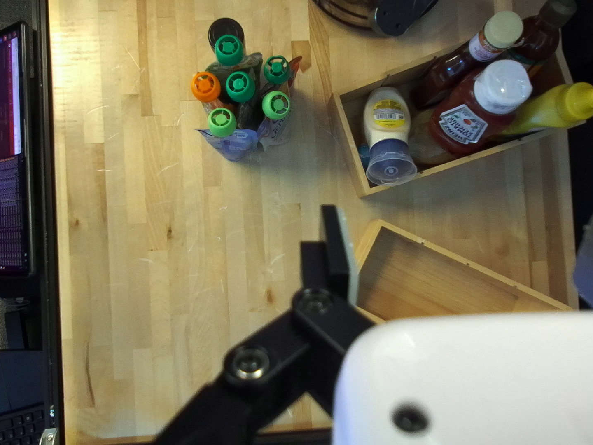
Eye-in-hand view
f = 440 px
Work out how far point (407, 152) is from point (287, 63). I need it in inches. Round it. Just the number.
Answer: 7
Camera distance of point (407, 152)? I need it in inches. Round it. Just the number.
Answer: 22
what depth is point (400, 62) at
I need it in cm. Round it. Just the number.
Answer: 65
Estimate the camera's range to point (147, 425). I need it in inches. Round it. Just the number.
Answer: 25
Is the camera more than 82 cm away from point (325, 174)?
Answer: no
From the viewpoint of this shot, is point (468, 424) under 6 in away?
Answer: yes
